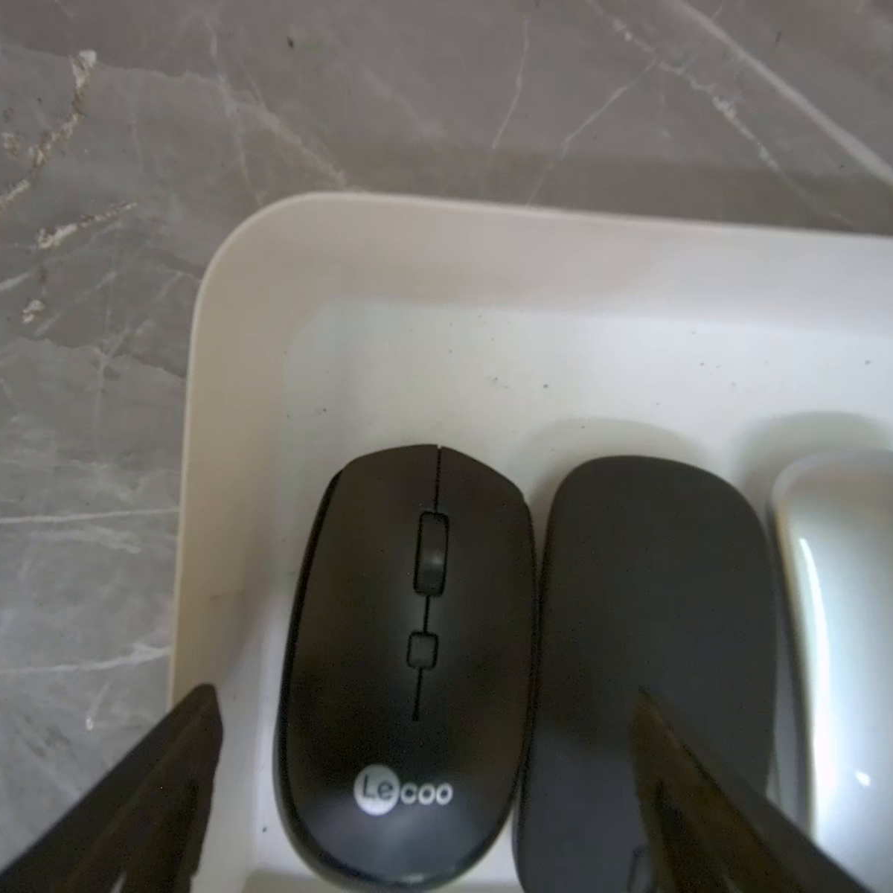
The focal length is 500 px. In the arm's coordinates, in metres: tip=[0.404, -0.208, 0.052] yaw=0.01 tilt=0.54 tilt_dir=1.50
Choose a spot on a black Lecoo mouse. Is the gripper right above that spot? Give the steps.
Black Lecoo mouse: at (404, 657)
Going straight down, the gripper lands at: (412, 690)
Gap right in the image ≈ -0.002 m
Gap up in the image ≈ 0.006 m
Image right, in the arm's axes = (cos(yaw), sin(yaw)) = (cos(0.01), sin(0.01)) = (1.000, 0.010)
Image up, in the arm's axes = (-sin(yaw), cos(yaw)) = (-0.010, 1.000)
Move = gap right × image right + gap up × image up = -0.002 × (1.000, 0.010) + 0.006 × (-0.010, 1.000) = (-0.002, 0.006) m
Target = tip + move = (0.404, -0.208) + (-0.002, 0.006) = (0.402, -0.202) m
Length of the move = √((-0.002)² + 0.006²) = 0.006 m
Lined up (within 0.02 m)? 0.006 < 0.02, so yes
